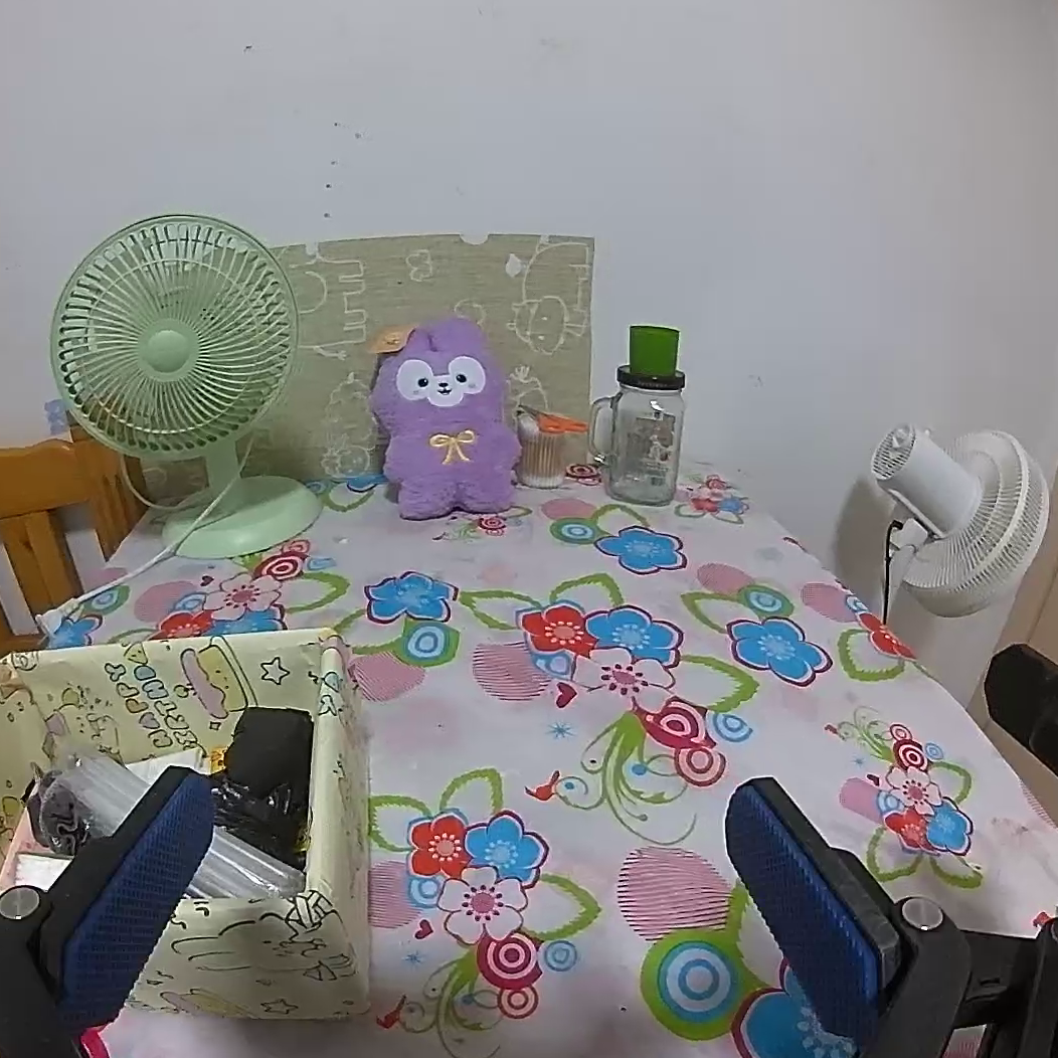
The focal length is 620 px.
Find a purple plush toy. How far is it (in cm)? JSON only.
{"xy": [448, 432], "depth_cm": 59.5}
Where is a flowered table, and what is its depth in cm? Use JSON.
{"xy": [662, 699], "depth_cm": 37.9}
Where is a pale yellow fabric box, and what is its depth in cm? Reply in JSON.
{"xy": [179, 699], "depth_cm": 28.6}
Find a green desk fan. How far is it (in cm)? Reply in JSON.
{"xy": [179, 367], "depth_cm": 42.8}
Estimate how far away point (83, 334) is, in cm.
40.4
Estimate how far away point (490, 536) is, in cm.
58.1
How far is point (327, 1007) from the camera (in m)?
0.198
